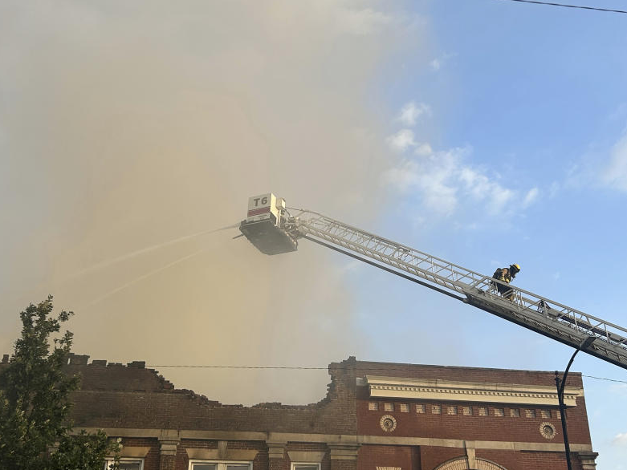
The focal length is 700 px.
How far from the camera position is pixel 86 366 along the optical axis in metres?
21.3

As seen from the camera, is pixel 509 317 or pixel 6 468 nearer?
pixel 6 468

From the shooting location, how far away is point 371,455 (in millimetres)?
21037

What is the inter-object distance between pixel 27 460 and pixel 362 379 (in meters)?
10.2

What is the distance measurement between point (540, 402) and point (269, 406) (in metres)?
8.51

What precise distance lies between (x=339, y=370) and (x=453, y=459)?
436 centimetres

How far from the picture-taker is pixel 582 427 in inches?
857

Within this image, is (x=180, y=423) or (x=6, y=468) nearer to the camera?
(x=6, y=468)

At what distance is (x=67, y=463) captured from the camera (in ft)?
48.8

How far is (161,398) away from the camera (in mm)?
21085

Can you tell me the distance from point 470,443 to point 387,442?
255cm

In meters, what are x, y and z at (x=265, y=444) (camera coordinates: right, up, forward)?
(-1.43, -6.26, 20.93)

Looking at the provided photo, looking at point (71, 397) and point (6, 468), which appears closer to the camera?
point (6, 468)

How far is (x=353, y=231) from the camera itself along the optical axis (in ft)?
80.3

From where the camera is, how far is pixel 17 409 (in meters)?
15.2

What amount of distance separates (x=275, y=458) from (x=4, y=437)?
8356 mm

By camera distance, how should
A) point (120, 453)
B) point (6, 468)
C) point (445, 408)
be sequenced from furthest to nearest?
point (445, 408) → point (120, 453) → point (6, 468)

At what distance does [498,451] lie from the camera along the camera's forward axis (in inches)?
839

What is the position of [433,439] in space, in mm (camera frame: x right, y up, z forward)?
(3648, -6224, 21260)

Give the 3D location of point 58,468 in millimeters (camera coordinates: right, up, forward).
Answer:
(-5346, -4903, 14844)

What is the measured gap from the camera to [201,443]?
68.2 ft

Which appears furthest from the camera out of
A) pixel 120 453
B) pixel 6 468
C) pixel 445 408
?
pixel 445 408

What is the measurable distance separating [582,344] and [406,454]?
6.40 meters
